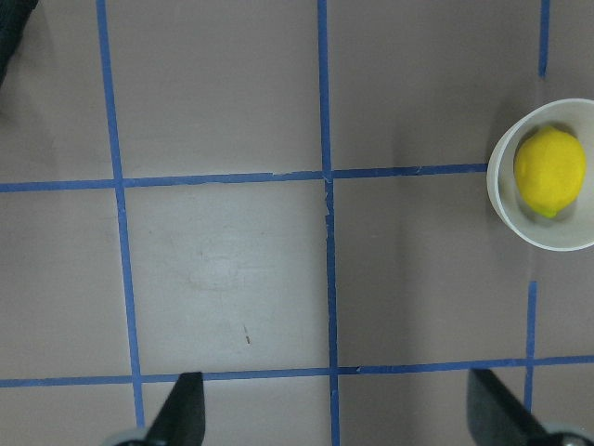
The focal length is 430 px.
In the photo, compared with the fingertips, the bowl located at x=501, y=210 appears higher.
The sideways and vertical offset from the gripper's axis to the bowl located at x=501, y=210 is 190 millimeters to the right and 40 millimeters up.
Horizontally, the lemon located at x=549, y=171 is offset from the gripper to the right.
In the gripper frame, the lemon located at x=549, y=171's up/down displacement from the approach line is 80 millimeters up.
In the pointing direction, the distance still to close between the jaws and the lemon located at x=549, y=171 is 290 millimeters.
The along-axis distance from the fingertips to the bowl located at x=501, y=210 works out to 283 millimeters.
